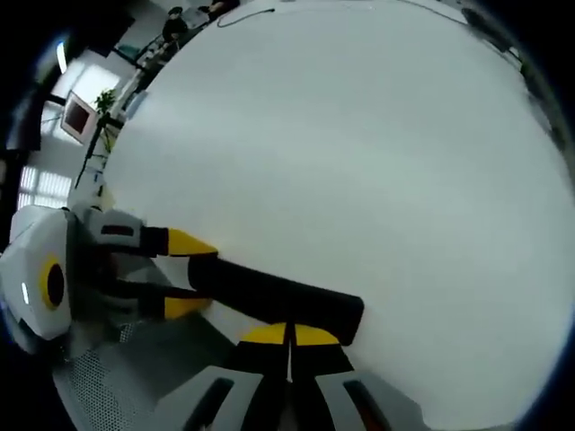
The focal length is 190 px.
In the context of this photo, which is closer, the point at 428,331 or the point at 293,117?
the point at 428,331

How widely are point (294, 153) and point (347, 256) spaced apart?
97 millimetres

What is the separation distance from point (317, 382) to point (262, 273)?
100 millimetres

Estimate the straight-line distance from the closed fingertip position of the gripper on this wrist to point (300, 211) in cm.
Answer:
7.3

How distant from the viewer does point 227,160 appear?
0.18 metres

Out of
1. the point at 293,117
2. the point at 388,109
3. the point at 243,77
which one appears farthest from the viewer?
the point at 243,77

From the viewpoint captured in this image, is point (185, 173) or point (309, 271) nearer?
point (309, 271)

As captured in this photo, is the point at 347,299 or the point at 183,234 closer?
the point at 347,299

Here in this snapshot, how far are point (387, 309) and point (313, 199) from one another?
0.329 feet

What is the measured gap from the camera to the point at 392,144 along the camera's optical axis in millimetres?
126

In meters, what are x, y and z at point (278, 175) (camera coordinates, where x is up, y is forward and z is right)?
(0.048, 0.158, -0.008)

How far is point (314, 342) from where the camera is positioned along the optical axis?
7.9cm

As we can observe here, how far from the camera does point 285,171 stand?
156 mm

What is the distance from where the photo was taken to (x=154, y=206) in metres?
0.22

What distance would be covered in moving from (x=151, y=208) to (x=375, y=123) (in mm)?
297

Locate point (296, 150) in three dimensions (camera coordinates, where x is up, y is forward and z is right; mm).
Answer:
(70, 155, 8)

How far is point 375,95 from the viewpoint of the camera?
13.3 cm

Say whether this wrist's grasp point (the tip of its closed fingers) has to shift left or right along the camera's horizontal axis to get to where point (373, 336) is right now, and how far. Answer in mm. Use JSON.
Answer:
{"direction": "right", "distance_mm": 52}

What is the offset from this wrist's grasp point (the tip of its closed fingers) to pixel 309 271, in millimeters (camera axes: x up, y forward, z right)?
(25, 11, 5)

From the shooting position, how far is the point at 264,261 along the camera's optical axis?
15.2 cm

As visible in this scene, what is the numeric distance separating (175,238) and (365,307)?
0.499 feet

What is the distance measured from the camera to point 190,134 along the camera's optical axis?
21.6cm

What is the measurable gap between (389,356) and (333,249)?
0.322 feet

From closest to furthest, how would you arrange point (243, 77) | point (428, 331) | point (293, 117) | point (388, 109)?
point (428, 331) < point (388, 109) < point (293, 117) < point (243, 77)

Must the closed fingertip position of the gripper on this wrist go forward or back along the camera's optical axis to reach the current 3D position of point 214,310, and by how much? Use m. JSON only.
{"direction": "forward", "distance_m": 0.035}

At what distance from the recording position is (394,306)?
0.372 ft

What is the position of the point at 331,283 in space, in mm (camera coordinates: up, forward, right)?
(-38, 132, 32)
